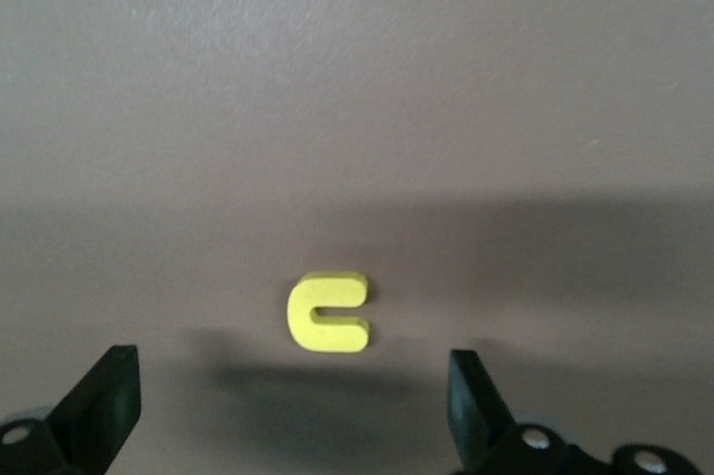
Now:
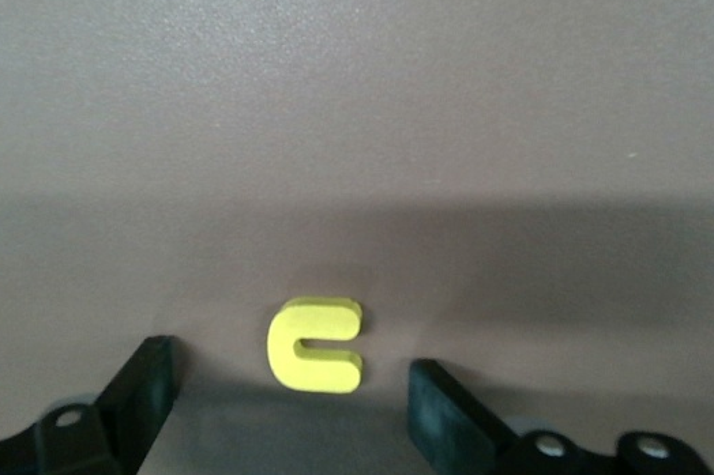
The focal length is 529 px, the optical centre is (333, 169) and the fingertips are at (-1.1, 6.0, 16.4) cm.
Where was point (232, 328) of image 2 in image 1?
[255, 300]
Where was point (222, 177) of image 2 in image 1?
[244, 171]
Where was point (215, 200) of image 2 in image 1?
[238, 191]
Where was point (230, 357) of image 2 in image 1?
[255, 324]
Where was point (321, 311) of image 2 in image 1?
[333, 283]
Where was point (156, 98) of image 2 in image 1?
[183, 105]
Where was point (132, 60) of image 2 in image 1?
[163, 72]
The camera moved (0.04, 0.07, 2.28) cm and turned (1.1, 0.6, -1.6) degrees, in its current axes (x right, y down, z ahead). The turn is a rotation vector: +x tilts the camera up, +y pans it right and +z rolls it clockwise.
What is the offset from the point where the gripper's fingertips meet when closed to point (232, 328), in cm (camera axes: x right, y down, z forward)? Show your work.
In image 1: (255, 300)
Lens distortion: small
With the camera's turn undone = (255, 300) rotated by (-1.1, -0.6, 1.6) degrees = (245, 309)
Parallax in y = 309 - 328 = -19 px
Pixels from centre = 309 - 169 = 140 px
Depth = (focal length * move down - pixels from centre * move ahead) / parallax = (529 * 0.07 - 140 * 2.28) / (-19) = (37.03 - 319.2) / (-19) = -282.17 / (-19) = 14.9 cm
Right of the camera = (x - centre x) * depth / focal length = (232 - 333) * 14.9 / 529 = -2.8 cm
Down from the camera = (y - centre y) * depth / focal length = (328 - 169) * 14.9 / 529 = 4.5 cm
Offset = (right, down, depth) - fingertips = (-2.8, 4.5, 14.9) - (-1.1, 6.0, 16.4) = (-1.7, -1.5, -1.5) cm
If I closed now, would that point be between the fingertips? maybe
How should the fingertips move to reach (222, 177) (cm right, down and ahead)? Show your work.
In image 1: (244, 171)
Lens distortion: small
With the camera's turn undone = (244, 171) rotated by (-1.1, -0.6, 1.6) degrees = (238, 179)
Parallax in x = 238 - 222 = 16 px
Pixels from centre = 238 - 333 = -95 px
Depth = (focal length * move right - pixels from centre * move ahead) / parallax = (529 * 0.04 - (-95) * 2.28) / 16 = (21.16 - (-216.6)) / 16 = 237.76 / 16 = 14.9 cm
Right of the camera = (x - centre x) * depth / focal length = (222 - 333) * 14.9 / 529 = -3.1 cm
Down from the camera = (y - centre y) * depth / focal length = (177 - 169) * 14.9 / 529 = 0.2 cm
Offset = (right, down, depth) - fingertips = (-3.1, 0.2, 14.9) - (-1.1, 6.0, 16.4) = (-2.0, -5.8, -1.5) cm
If I closed now, would that point be between the fingertips? no
